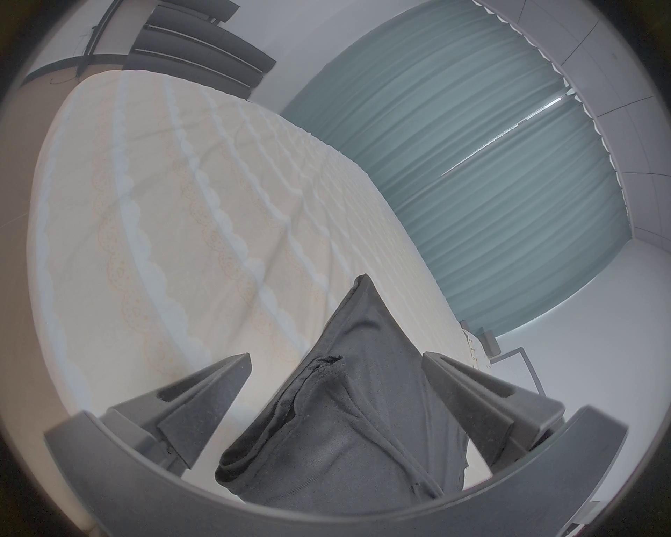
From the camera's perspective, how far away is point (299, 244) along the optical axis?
0.732ft

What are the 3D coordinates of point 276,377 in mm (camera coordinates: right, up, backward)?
(-44, -82, -122)

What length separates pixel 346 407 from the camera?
0.472ft

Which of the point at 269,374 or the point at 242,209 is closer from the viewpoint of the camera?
the point at 269,374

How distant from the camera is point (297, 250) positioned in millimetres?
215

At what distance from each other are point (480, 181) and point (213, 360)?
1.81 meters

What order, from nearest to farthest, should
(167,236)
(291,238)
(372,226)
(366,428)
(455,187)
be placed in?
1. (167,236)
2. (366,428)
3. (291,238)
4. (372,226)
5. (455,187)

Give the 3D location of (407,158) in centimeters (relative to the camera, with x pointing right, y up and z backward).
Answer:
(61.8, 93.5, -132.4)

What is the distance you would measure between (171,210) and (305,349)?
165 millimetres

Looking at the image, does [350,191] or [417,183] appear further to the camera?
[417,183]

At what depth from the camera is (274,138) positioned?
322 millimetres

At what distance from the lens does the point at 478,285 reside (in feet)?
4.56

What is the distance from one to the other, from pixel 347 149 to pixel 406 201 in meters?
0.72

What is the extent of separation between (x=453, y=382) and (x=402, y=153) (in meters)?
1.72

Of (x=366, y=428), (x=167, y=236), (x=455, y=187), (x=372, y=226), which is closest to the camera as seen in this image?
(x=167, y=236)

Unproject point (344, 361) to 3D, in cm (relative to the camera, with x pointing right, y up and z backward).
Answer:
(1.1, -9.3, -17.2)

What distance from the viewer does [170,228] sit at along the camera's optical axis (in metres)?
0.11

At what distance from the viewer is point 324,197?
0.37 metres

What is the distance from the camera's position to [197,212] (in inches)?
5.18

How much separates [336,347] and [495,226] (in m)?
1.73

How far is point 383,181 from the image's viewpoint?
1.46 meters

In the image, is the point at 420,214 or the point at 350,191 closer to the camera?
the point at 350,191

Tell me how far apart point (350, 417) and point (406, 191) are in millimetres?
1621
